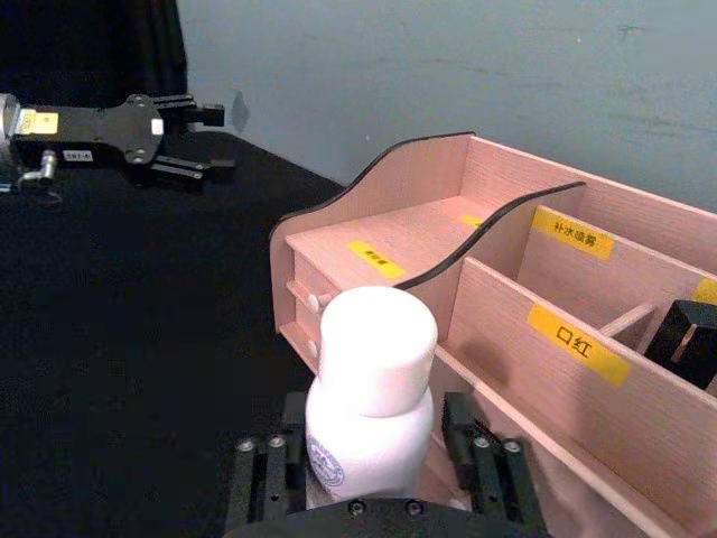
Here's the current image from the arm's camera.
closer to camera: pixel 425,150 or pixel 134,462? Pixel 134,462.
is pixel 363,148 behind pixel 93,416 depth-wise
(yes/no) Yes.
what depth is pixel 680,111 at 0.317 m.
